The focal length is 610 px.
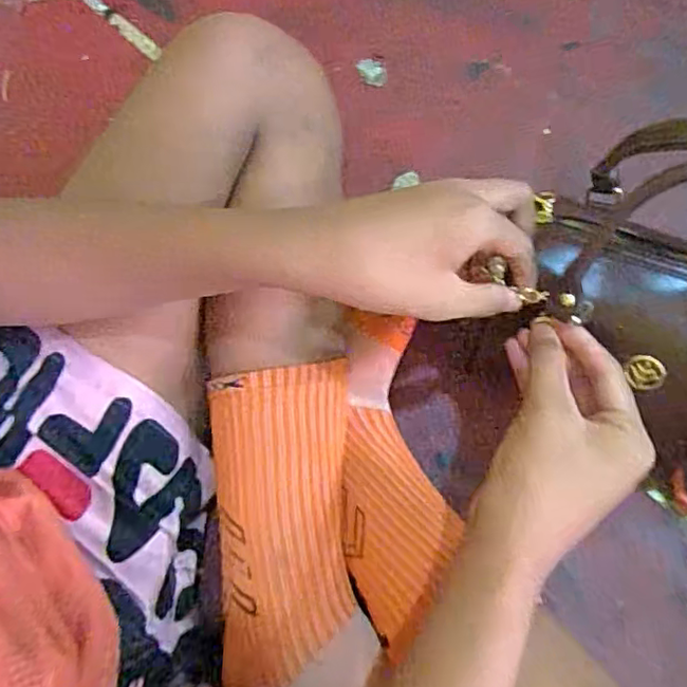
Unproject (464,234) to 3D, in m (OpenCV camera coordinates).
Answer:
(0.062, -0.057, 0.298)

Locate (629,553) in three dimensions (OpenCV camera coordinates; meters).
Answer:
(0.209, 0.146, 0.452)

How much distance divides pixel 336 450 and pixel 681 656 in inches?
10.55

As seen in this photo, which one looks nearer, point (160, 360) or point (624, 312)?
point (624, 312)

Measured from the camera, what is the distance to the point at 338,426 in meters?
0.43

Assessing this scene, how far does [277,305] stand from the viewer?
0.40 metres

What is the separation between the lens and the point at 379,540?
419 mm

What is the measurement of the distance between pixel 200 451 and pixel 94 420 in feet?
0.25

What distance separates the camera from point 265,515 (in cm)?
42.0

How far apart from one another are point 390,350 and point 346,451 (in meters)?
0.08

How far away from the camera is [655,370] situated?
13.81 inches

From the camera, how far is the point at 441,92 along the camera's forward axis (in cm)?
63.3

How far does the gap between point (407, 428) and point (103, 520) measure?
0.22 metres

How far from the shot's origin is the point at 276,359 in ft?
1.37

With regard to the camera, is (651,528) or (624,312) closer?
(624,312)

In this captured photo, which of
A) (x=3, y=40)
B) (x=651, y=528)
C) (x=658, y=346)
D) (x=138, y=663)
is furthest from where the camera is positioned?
(x=3, y=40)

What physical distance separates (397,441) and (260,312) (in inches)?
5.51

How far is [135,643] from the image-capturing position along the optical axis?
15.52 inches

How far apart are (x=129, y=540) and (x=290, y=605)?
4.05 inches

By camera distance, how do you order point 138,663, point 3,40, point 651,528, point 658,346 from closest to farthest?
point 658,346, point 138,663, point 651,528, point 3,40

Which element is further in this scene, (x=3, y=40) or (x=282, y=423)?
(x=3, y=40)

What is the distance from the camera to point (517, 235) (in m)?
0.32

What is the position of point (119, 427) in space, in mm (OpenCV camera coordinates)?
(-135, 46, 417)
